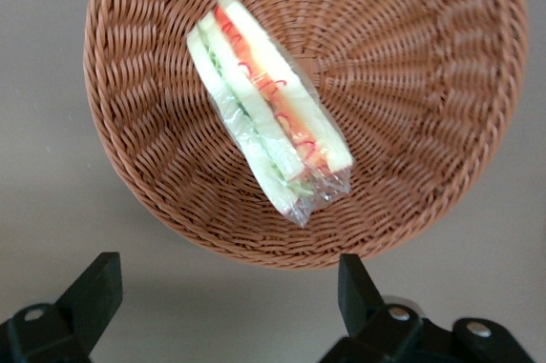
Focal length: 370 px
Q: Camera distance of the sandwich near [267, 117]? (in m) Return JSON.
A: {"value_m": 0.204}
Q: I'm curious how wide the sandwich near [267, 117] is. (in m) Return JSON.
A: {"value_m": 0.054}
